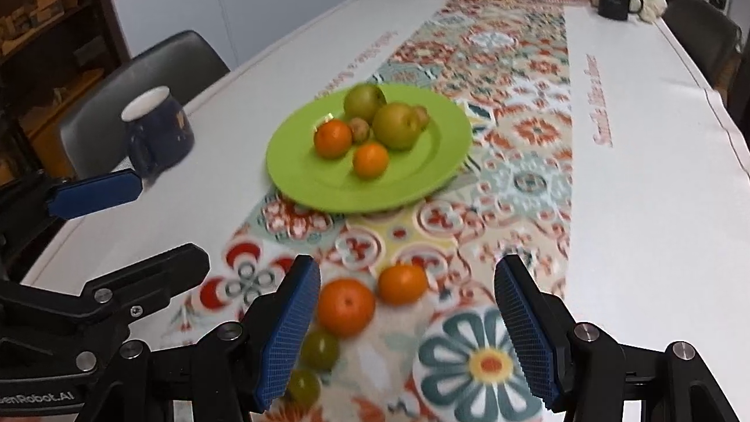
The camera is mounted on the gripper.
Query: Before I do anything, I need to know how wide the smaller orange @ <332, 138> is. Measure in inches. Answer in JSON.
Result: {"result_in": 1.6}
